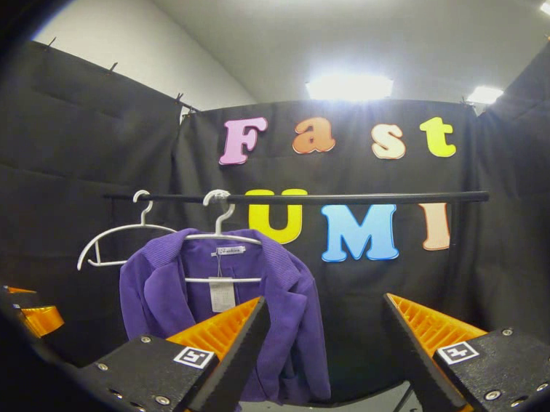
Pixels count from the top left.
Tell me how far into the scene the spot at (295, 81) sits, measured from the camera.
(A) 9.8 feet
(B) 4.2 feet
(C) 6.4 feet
A
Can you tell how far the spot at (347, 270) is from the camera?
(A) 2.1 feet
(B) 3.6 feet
B
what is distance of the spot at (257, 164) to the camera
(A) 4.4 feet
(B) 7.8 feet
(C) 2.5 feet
A
